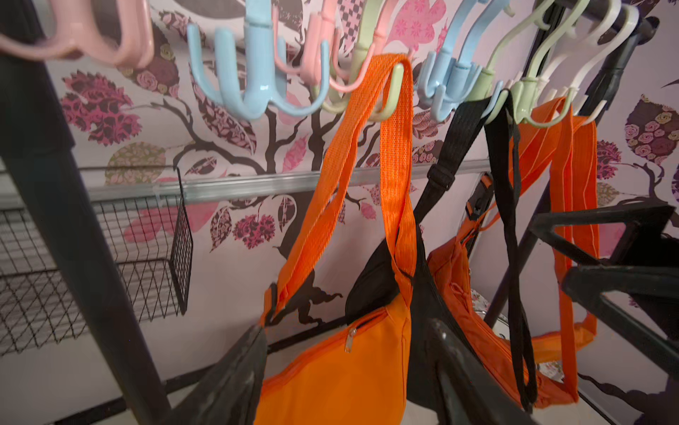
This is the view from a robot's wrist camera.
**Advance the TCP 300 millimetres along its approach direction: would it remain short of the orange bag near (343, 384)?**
no

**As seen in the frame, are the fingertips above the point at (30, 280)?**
No.

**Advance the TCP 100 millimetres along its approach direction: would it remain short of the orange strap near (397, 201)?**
yes

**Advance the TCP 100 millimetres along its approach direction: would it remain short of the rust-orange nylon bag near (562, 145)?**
yes

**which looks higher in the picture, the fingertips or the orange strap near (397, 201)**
In the picture, the orange strap near (397, 201) appears higher than the fingertips.

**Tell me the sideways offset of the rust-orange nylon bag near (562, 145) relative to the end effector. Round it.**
28 centimetres to the right to line up with the rust-orange nylon bag near (562, 145).

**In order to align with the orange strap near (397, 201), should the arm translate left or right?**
Right!

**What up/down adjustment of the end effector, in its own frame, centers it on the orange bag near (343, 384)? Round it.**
The TCP, moving up or down in gripper coordinates to center on the orange bag near (343, 384), needs to go 27 centimetres down.

